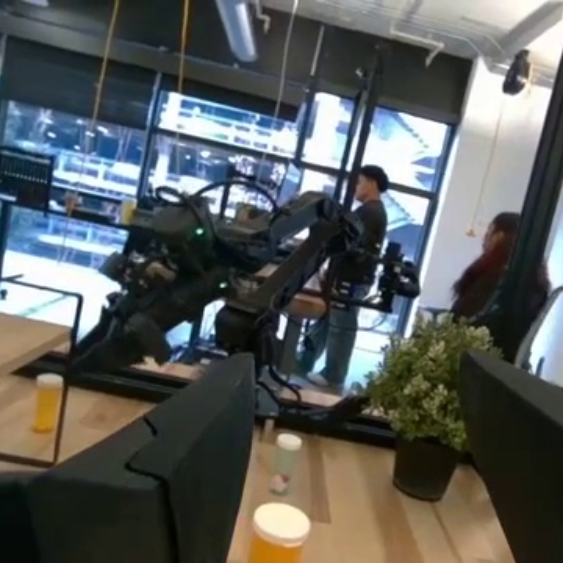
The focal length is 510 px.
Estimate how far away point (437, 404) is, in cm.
54.3
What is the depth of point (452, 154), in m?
4.032
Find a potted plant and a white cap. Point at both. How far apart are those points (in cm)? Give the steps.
Potted plant: pixel (415, 377), depth ≈ 56.2 cm
White cap: pixel (282, 524), depth ≈ 39.0 cm
Offset in the image plane ≈ 16.1 cm
Depth offset = 56.2 − 39.0 = 17.2 cm
Straight-line distance = √(offset in the image plane² + depth offset²) = √(16.1² + 17.2²) = 23.6 cm
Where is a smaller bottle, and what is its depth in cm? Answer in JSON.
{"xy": [290, 443], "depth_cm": 55.4}
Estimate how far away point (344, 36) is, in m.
3.867
